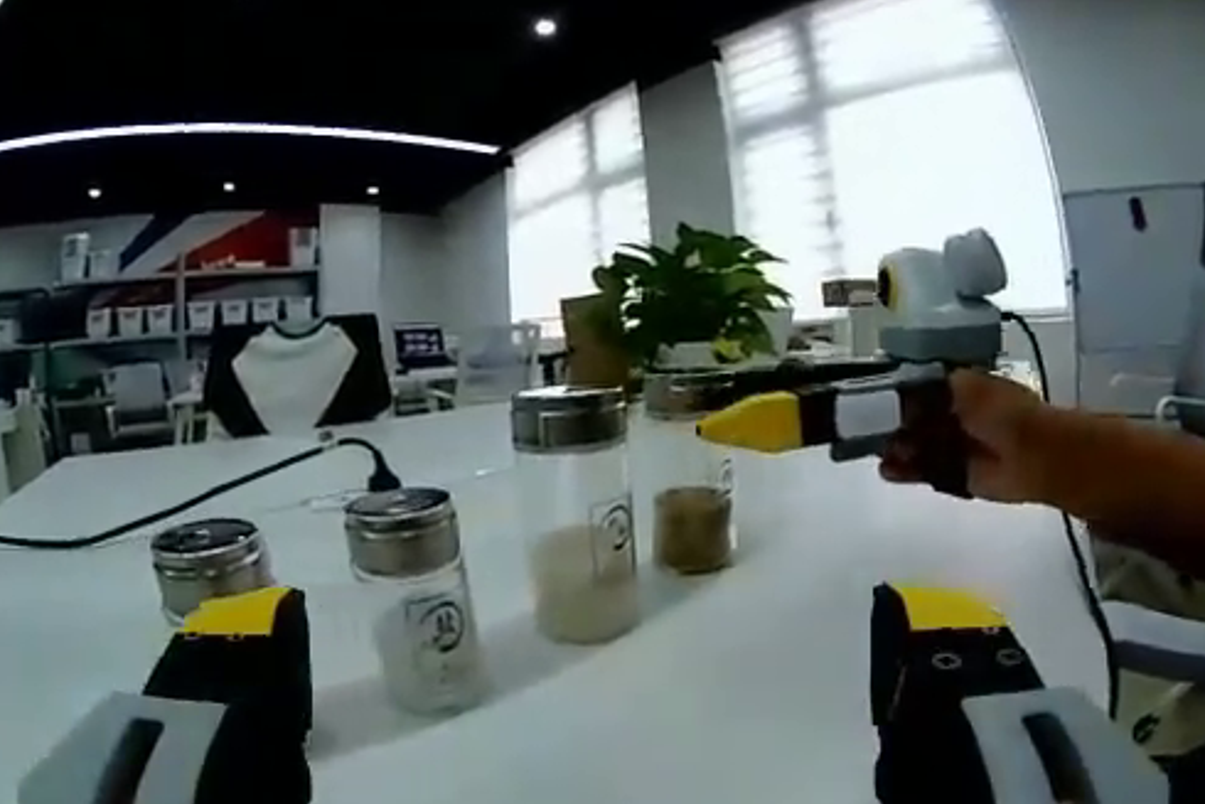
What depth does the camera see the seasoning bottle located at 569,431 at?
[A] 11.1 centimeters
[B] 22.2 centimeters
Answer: [B]
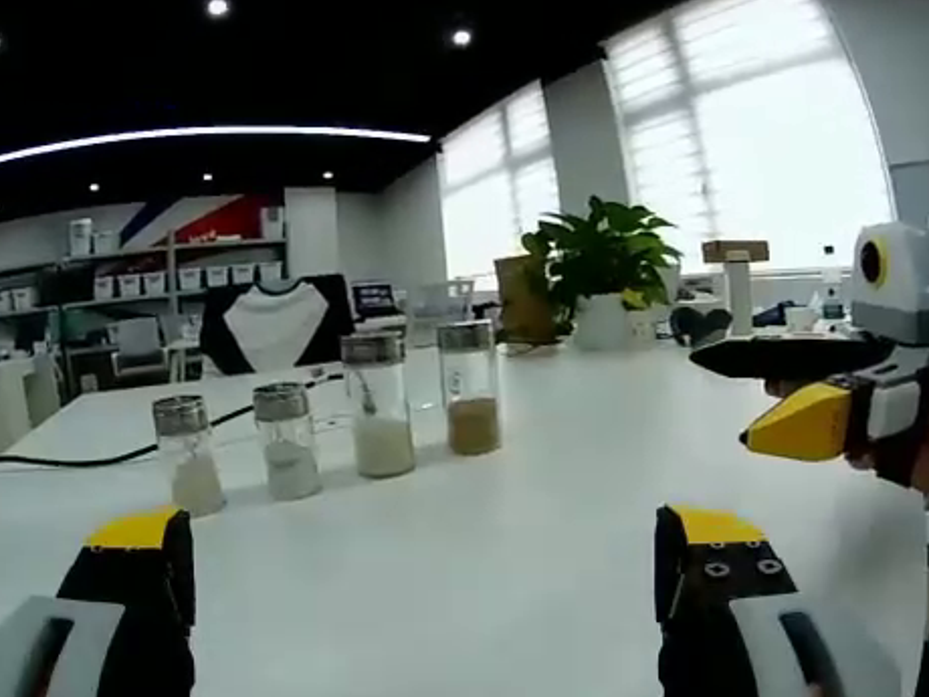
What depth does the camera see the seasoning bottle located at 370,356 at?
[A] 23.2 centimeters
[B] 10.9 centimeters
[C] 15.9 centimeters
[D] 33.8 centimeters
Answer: [D]
